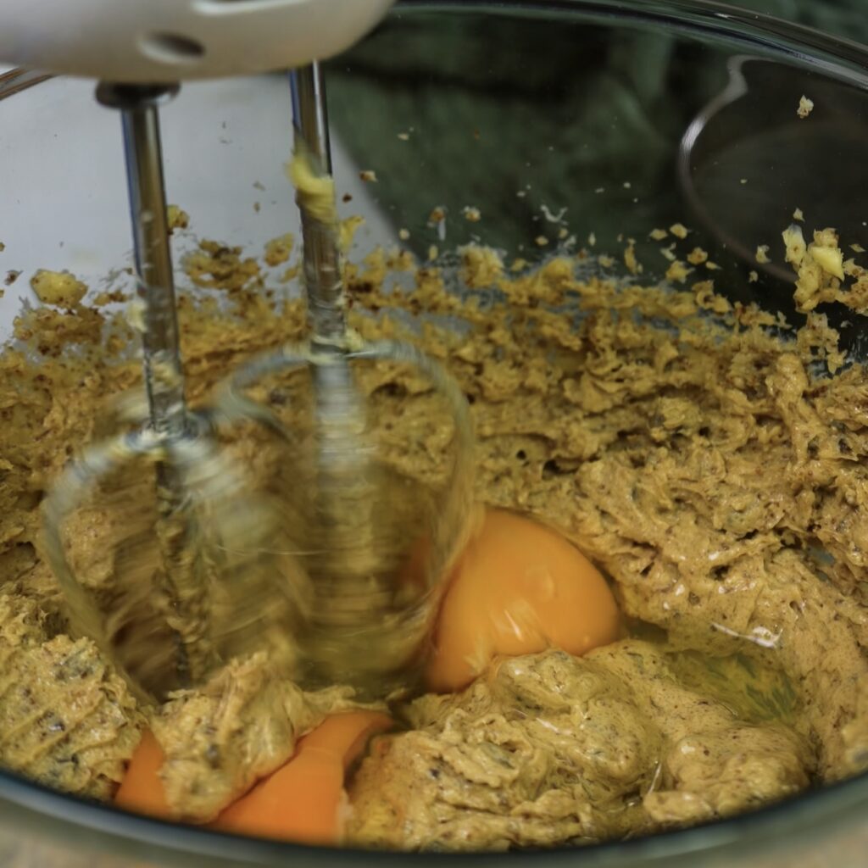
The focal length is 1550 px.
Q: Guess how far the egg yolk at pixel (518,602) is from the lens. Report lengths in centimetres. Answer in a sentence.
A: That's 40.5 centimetres.
Q: how far the spot at pixel (795,314) from the metal beater shaft at pixel (161,361)
Report lengths in centimetres. Tell me briefly.
A: About 17.5 centimetres, straight-line.
Q: Estimate how far the egg yolk at pixel (518,602) lies from the spot at pixel (220,641) in the physical scene. Report lengths in centimetres. Tell me briefly.
A: Around 8.0 centimetres.
Q: What depth does the camera see the metal beater shaft at pixel (161,361) at? Report lengths in centimetres. Tell me briefly.
A: Roughly 32.7 centimetres from the viewpoint.
Q: How far back from the lens is the spot at pixel (795,314)? Report lengths in centimetres. Tell me briefly.
A: Maybe 41.0 centimetres.
Q: Can you tell how far the spot at pixel (364,180) is from the camera? Report lengths in centimetres. Answer in a sentence.
A: It's about 42.6 centimetres away.
Q: How far is the spot at pixel (400,625) from where the picture was taken? Report lengths in centimetres. Tell me briefly.
A: Somewhere near 39.6 centimetres.
Q: Estimate the camera's range to the spot at pixel (220,641). Report lengths in centimetres. Answer in a sentence.
A: The camera is 37.7 centimetres from the spot at pixel (220,641).
